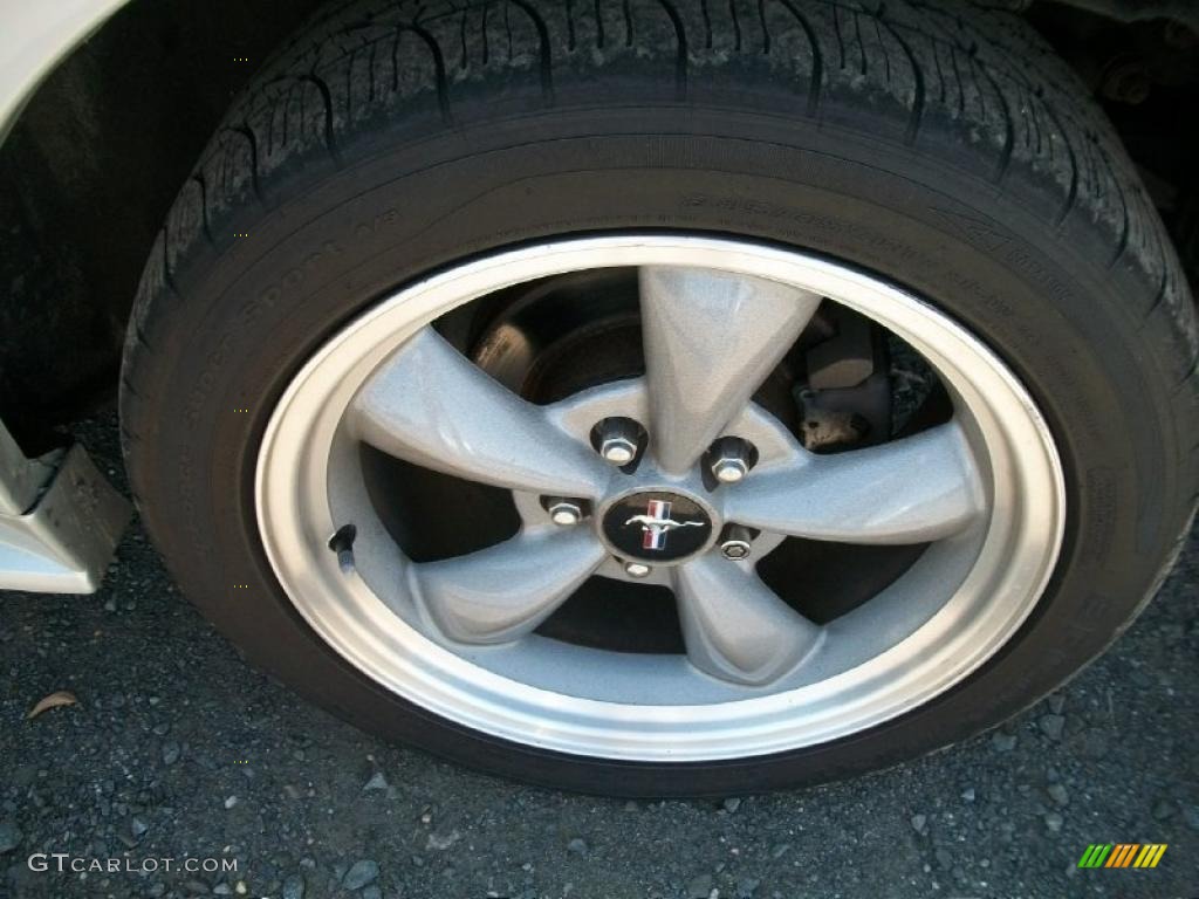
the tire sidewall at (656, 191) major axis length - 51.6 cm
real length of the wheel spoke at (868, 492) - 15.1 cm
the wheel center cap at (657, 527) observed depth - 101.4 cm
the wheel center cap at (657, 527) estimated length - 6.5 cm
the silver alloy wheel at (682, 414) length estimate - 47.4 cm
